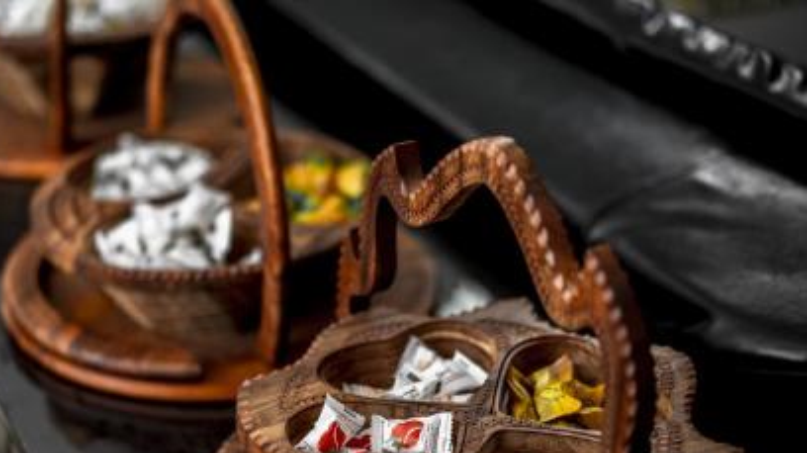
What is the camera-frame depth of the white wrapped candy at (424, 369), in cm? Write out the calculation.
Opposite edges: (343, 385), (473, 394)
Actual span across the view ≈ 6.8 cm
Span in pixels = √((473 - 343)² + (394 - 385)²) = 130 px
Focal length ≈ 2290 px
Depth = focal length × actual span / span in pixels = 2290 × 6.8 / 130 = 119.8 cm
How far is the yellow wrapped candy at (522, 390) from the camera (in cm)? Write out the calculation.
Opposite edges: (513, 366), (525, 420)
Actual span across the view ≈ 2.8 cm
Span in pixels = √((525 - 513)² + (420 - 366)²) = 55 px
Depth = focal length × actual span / span in pixels = 2290 × 2.8 / 55 = 116.6 cm
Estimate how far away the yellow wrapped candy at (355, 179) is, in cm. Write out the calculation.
Opposite edges: (353, 159), (353, 199)
Actual span across the view ≈ 2.6 cm
Span in pixels = 199 - 159 = 40 px
Depth = focal length × actual span / span in pixels = 2290 × 2.6 / 40 = 148.8 cm
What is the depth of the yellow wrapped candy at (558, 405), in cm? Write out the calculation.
Opposite edges: (536, 412), (581, 400)
Actual span across the view ≈ 2.3 cm
Span in pixels = √((581 - 536)² + (412 - 400)²) = 47 px
Depth = focal length × actual span / span in pixels = 2290 × 2.3 / 47 = 112.1 cm
